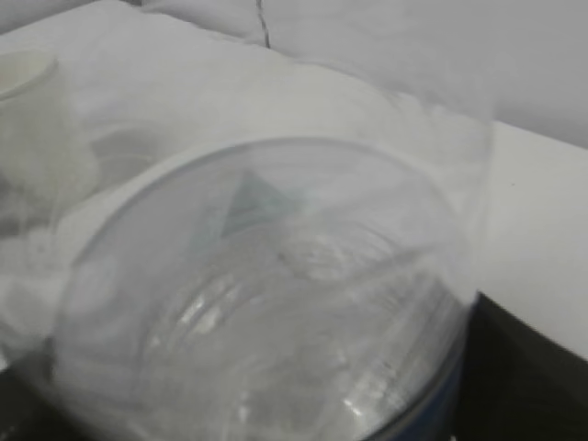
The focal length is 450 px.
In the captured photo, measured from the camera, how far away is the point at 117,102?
1.414 ft

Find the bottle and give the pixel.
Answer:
(266, 303)

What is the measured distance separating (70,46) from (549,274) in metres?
0.60

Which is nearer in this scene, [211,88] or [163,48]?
[211,88]

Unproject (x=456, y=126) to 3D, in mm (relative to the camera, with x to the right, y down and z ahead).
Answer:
(111, -54, 315)

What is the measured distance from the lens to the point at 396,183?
27.7 cm

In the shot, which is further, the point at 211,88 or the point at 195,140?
the point at 211,88

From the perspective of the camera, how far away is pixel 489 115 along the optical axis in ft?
1.05

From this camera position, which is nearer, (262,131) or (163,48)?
(262,131)

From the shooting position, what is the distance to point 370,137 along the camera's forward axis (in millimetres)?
319

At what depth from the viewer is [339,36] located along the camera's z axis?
39.2 centimetres

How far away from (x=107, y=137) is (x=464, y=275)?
0.992 ft

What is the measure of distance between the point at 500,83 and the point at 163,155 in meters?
0.24

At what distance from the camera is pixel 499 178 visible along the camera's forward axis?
266 mm

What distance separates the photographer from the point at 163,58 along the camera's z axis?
0.50 m

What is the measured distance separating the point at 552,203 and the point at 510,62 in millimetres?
101

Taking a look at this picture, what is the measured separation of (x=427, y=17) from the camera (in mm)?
318

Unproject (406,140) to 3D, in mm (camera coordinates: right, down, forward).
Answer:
(76, -44, 310)
